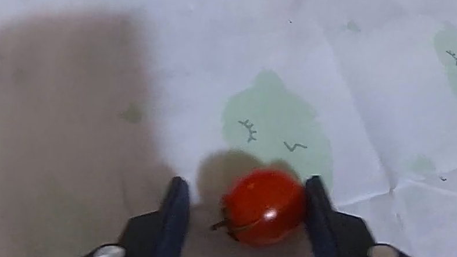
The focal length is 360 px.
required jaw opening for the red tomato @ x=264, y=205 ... 0.027 m
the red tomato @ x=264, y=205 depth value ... 0.106 m
